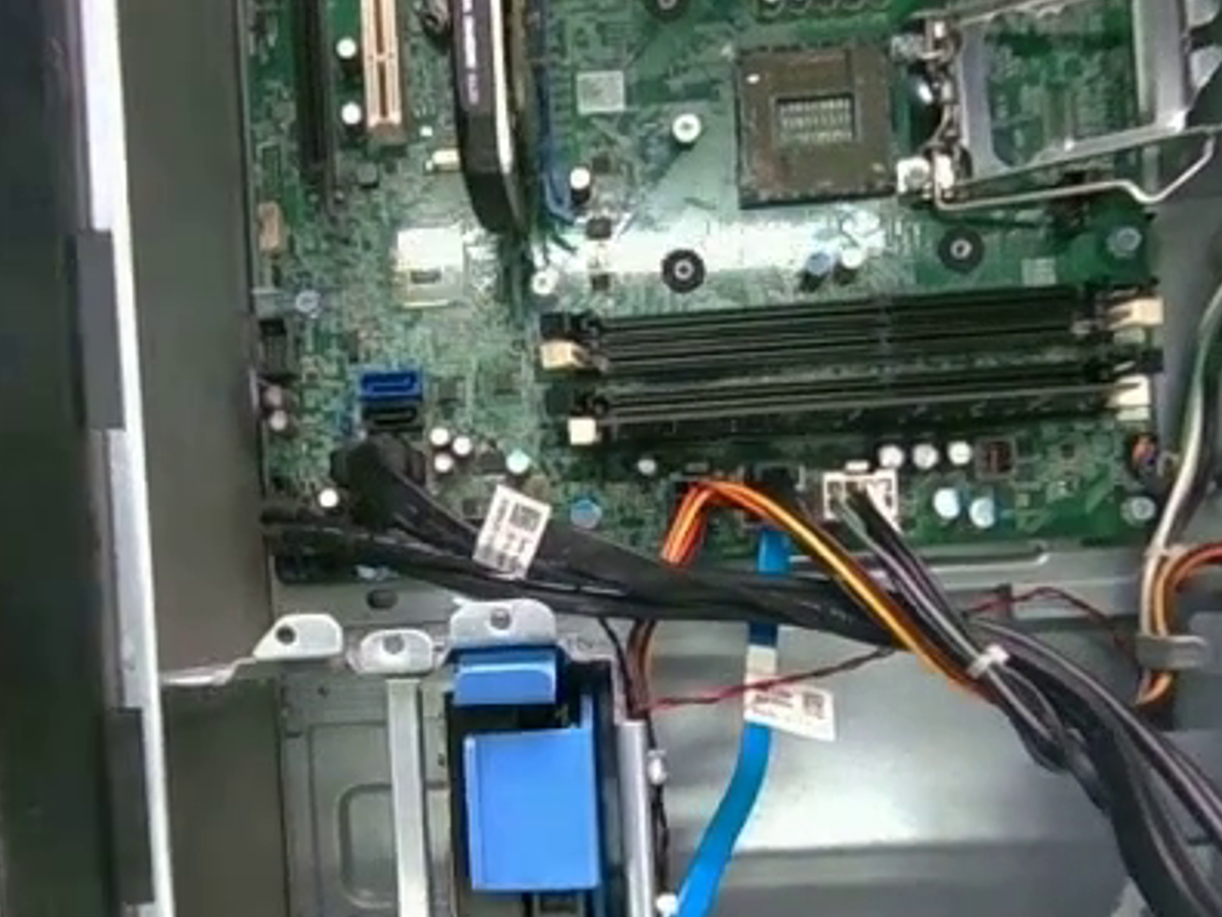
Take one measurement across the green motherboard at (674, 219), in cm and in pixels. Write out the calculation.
Real size ≈ 24.4 cm
Opposite edges: (254, 219), (1146, 219)
Apparent size = 1146 - 254 = 892 px
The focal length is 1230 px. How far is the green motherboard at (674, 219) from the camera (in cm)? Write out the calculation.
Depth = focal length · real size / apparent size = 1230 · 24.4 / 892 = 33.6 cm
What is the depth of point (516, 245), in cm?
34.1
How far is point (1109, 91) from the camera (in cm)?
32.3
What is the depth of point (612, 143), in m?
0.338
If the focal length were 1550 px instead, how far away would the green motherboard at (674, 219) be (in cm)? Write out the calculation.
Depth = focal length · real size / apparent size = 1550 · 24.4 / 892 = 42.4 cm
